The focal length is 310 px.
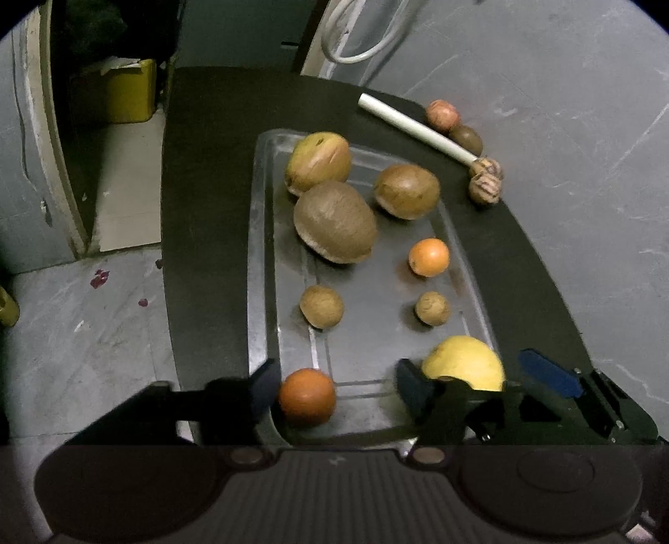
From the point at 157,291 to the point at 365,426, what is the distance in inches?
36.25

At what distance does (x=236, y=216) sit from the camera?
0.229 meters

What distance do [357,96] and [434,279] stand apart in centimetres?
34.4

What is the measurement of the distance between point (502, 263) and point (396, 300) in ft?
0.602

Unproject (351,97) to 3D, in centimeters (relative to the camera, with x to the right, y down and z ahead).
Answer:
(1.8, -30.0, 41.8)

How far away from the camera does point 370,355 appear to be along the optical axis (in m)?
0.211

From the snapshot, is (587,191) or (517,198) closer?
(587,191)

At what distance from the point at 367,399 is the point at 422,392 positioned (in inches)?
3.35

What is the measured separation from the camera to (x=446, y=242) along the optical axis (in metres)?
0.297

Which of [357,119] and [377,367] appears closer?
[377,367]

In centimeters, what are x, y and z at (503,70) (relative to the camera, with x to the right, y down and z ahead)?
(27.4, -36.7, 36.8)

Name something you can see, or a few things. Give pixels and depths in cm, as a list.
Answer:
- grey floor (84, 314): 73.4 cm
- white tube (416, 128): 40.3 cm
- dark table (201, 209): 22.0 cm
- metal tray (261, 268): 19.5 cm
- reddish fruit (442, 115): 44.6 cm
- yellow box (126, 90): 96.8 cm

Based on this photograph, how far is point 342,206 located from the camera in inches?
8.26

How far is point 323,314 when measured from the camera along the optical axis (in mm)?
188

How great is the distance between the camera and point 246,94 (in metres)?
0.326

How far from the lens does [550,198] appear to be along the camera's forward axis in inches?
14.56

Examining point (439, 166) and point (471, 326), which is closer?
point (471, 326)

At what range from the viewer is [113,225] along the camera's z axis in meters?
0.898
